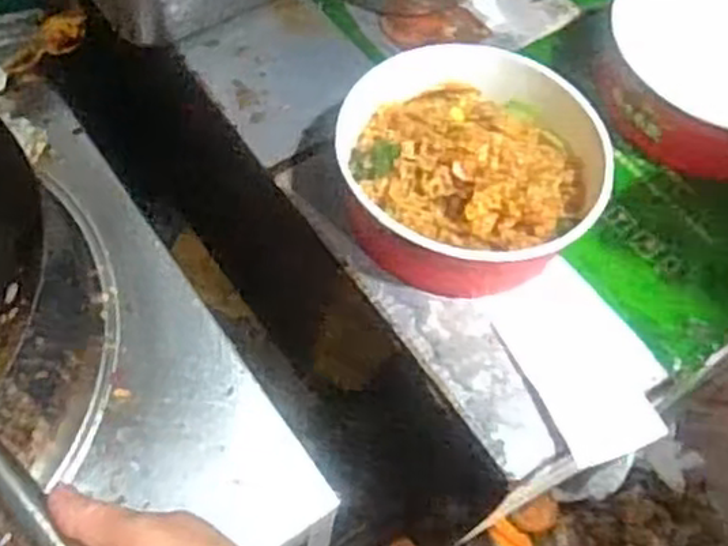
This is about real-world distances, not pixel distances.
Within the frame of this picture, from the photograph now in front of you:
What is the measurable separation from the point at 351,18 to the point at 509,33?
0.121 meters

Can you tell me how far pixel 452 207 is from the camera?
54.7 cm

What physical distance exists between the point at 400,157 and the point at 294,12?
200 mm

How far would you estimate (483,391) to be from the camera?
21.14 inches

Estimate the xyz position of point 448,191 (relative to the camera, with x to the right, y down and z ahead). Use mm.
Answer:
(49, -50, 547)

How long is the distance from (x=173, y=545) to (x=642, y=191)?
39.5 centimetres

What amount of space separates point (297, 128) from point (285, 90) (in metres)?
0.036

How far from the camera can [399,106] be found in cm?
60.1

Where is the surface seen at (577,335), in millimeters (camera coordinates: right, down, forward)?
(124, 35, 562)

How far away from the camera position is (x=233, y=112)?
62.4 cm

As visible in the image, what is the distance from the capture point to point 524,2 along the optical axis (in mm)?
709

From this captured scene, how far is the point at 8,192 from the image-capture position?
0.574 meters

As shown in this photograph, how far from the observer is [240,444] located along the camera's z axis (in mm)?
619

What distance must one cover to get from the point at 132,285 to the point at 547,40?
367 mm

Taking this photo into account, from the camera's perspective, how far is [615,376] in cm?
54.8

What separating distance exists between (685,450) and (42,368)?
2.106 ft

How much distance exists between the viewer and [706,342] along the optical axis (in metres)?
0.574

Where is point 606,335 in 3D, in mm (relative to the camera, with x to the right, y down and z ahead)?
(140, 34, 561)
